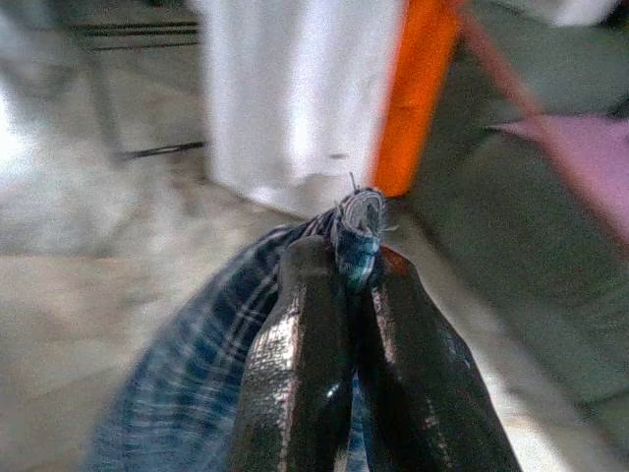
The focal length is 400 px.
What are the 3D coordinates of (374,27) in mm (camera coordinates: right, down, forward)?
(93, -342, 662)

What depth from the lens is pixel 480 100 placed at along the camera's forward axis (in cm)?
83.3

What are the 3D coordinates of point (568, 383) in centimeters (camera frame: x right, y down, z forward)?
(52.8, 31.4, 85.0)

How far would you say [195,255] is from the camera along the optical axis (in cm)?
94.1

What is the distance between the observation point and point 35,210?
94.0 centimetres

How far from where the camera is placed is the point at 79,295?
2.752 feet

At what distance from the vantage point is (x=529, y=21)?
889mm

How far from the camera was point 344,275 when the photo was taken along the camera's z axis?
77 millimetres

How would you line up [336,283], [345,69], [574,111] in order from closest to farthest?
[336,283] → [345,69] → [574,111]

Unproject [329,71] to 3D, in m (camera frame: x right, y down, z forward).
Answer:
(0.021, -0.293, 0.721)

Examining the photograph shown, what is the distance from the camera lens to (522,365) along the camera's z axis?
929mm

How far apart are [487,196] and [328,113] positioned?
0.378 metres

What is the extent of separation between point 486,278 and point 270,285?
0.902 m

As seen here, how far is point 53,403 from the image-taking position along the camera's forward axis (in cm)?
75.4

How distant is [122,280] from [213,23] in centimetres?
55.5

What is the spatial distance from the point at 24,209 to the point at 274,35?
28.13 inches

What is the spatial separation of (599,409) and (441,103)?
723 millimetres

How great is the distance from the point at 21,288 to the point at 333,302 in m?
0.983

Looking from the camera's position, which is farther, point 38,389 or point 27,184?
point 27,184

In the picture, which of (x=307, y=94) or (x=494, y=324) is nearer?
(x=307, y=94)

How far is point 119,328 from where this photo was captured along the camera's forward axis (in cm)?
81.7

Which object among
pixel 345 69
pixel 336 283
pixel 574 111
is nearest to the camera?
pixel 336 283
